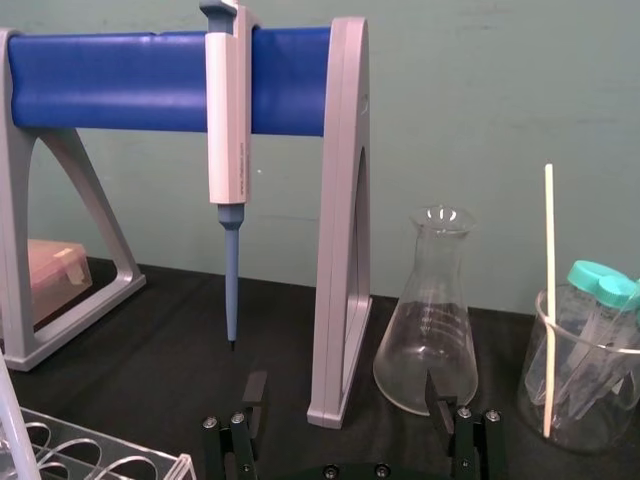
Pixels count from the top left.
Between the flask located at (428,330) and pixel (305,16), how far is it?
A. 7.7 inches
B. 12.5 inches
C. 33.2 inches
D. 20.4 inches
D
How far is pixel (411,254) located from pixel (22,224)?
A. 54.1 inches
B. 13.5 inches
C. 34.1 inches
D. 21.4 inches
D
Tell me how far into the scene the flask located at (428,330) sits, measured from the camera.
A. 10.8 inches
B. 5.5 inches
A
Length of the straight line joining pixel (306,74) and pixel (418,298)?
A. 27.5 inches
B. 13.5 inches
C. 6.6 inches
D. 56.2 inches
C
